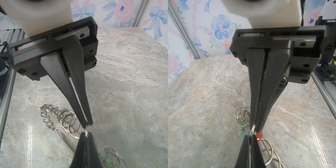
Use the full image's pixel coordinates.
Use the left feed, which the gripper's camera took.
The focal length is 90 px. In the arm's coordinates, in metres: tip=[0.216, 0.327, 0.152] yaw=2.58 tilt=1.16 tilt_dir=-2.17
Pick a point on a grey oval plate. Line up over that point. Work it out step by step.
Grey oval plate: pixel (66, 140)
Spot straight below the gripper: (79, 154)
Error right in the image ~ -0.031 m
Error up in the image ~ 0.024 m
Image right, in the arm's axes = (cos(yaw), sin(yaw)) = (cos(2.58), sin(2.58)) = (-0.846, 0.533)
Image up, in the arm's axes = (-sin(yaw), cos(yaw)) = (-0.533, -0.846)
Move = error right * image right + error up * image up = -0.031 * (-0.846, 0.533) + 0.024 * (-0.533, -0.846) = (0.013, -0.037) m
Goal = tip + move = (0.216, 0.327) + (0.013, -0.037) = (0.229, 0.290) m
Distance to move = sqrt(0.013**2 + (-0.037)**2) = 0.039 m
Lined up before moving (within 0.02 m)? 0.039 >= 0.02, so no
